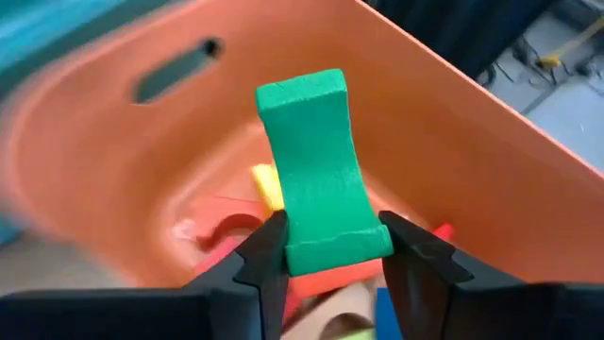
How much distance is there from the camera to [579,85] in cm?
123.4

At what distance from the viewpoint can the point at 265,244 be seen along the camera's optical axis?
0.259 ft

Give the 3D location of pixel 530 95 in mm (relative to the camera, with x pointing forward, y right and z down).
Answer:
(1126, 847, -280)

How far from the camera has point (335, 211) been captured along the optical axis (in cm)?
9.8

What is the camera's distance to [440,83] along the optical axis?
0.532 feet

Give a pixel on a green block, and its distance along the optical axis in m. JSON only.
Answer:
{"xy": [319, 170], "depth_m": 0.106}

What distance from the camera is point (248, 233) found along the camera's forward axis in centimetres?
20.1

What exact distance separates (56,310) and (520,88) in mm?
1416

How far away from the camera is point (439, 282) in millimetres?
64

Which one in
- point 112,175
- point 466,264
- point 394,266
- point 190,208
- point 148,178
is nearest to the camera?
point 466,264

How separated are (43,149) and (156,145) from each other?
68mm

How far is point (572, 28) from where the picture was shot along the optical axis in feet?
4.503

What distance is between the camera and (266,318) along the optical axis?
69mm

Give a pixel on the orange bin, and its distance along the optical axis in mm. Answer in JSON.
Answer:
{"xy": [454, 123], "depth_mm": 171}

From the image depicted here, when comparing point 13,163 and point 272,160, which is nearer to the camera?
point 13,163

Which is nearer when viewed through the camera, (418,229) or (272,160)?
(418,229)

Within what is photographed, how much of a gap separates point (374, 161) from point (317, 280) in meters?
0.103

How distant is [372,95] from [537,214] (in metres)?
0.117

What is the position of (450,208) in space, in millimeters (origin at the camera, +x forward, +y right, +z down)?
(212, 103, 26)
